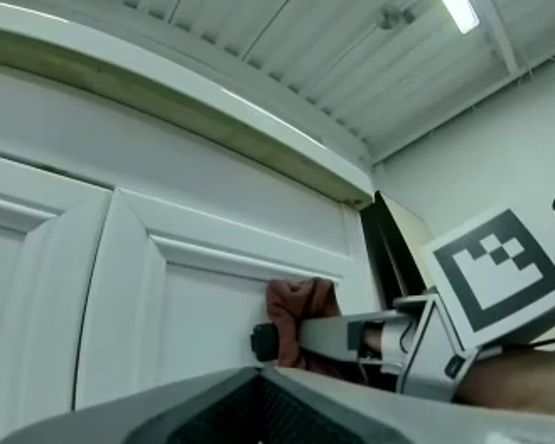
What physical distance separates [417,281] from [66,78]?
1962mm

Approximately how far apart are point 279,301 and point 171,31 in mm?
2457

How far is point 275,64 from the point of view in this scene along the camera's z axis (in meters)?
2.19

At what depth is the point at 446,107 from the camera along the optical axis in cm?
240.9

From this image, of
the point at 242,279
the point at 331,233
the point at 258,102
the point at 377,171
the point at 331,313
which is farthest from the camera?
the point at 377,171

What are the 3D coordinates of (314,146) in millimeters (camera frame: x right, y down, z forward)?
(50, -103, 338)

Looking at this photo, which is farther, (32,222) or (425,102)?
(425,102)

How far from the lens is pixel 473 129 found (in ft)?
7.46

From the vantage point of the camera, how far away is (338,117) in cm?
273.6

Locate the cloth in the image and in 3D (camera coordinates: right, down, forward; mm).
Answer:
(302, 303), at (21, 66, 201)

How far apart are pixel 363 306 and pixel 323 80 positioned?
8.266ft

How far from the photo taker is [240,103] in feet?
0.89

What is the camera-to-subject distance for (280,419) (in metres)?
0.08

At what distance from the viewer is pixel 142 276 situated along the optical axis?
166mm

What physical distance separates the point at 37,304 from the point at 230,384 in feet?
0.44

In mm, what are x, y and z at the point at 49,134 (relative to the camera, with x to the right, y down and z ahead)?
(-183, -76, 158)

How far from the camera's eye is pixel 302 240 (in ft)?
0.99

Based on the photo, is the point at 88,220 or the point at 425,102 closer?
the point at 88,220
